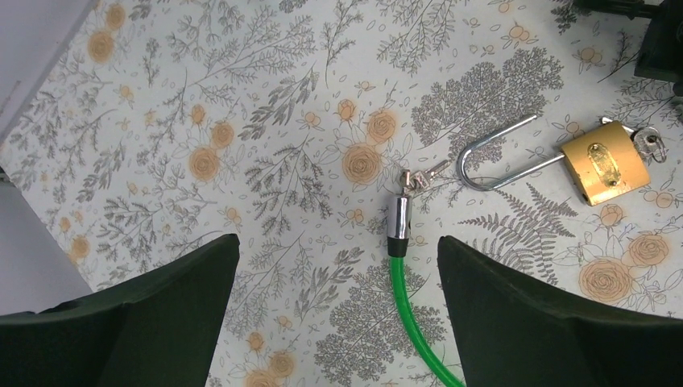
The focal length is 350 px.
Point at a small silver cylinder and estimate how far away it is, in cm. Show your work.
Position in the image: (402, 201)
Endpoints: (398, 239), (400, 195)
Span in pixels = √((400 - 398)² + (239 - 195)²) = 44 px
Actual span ≈ 4.0 cm
Depth = focal length × actual span / span in pixels = 350 × 4.0 / 44 = 31.8 cm
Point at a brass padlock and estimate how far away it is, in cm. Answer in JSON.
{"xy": [603, 157], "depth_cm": 27.5}
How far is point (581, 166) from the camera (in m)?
0.279
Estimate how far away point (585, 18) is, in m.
0.285
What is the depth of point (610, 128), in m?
0.274
